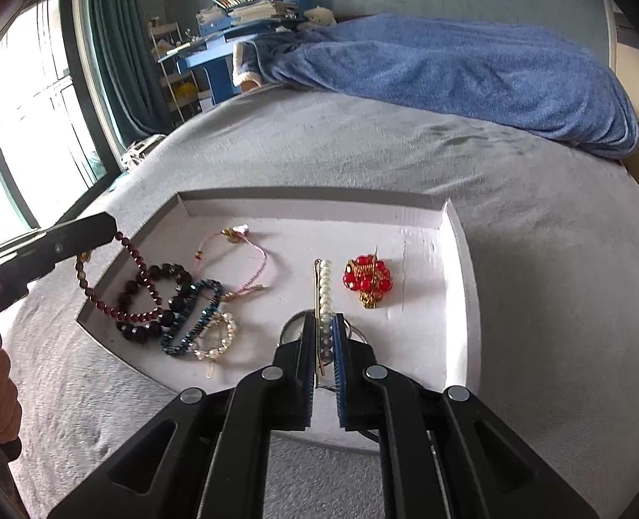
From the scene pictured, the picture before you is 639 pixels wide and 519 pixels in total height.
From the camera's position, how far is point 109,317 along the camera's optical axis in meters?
0.181

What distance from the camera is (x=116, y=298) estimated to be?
19.3cm

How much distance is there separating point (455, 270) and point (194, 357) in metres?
0.194

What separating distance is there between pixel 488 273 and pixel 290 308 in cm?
16.4

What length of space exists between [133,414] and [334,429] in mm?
146

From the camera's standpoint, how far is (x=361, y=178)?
0.303m

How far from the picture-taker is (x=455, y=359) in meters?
0.128

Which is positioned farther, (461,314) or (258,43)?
(258,43)

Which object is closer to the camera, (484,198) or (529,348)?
(529,348)

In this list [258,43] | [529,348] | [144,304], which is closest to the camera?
[529,348]

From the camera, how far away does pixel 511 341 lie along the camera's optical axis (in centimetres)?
14.0

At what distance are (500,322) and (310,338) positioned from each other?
14.6cm

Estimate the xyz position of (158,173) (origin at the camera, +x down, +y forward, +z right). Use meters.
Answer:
(-0.159, 0.397, -0.300)

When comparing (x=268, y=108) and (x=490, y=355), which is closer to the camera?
(x=490, y=355)

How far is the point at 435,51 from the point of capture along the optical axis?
0.514m

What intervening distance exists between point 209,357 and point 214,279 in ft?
0.251

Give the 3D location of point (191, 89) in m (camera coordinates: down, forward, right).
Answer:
(-1.354, 1.568, -1.024)

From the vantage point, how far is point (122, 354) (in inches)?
6.41

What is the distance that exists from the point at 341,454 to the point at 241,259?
6.86 inches

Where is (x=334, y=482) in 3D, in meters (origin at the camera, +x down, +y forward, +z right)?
(0.119, 0.101, 0.008)

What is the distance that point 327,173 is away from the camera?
1.049ft

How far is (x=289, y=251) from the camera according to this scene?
0.222 m

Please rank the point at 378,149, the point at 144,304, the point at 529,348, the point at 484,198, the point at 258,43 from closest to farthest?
the point at 529,348 < the point at 144,304 < the point at 484,198 < the point at 378,149 < the point at 258,43
